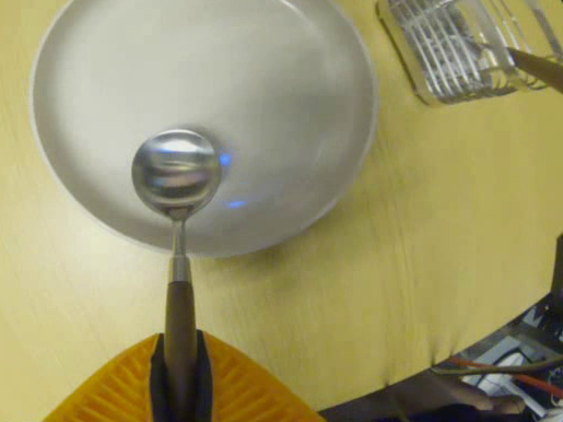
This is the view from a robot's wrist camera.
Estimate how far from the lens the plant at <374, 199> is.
not found
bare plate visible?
yes
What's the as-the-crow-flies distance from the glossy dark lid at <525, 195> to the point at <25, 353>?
can't see any glossy dark lid
